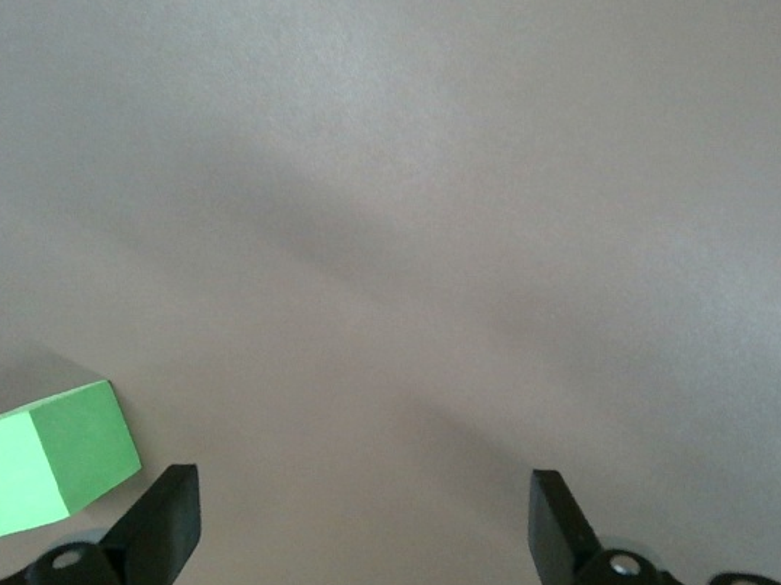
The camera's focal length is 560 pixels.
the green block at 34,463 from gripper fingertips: 217mm.
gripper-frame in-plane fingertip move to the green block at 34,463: Left 178mm, then down 40mm.
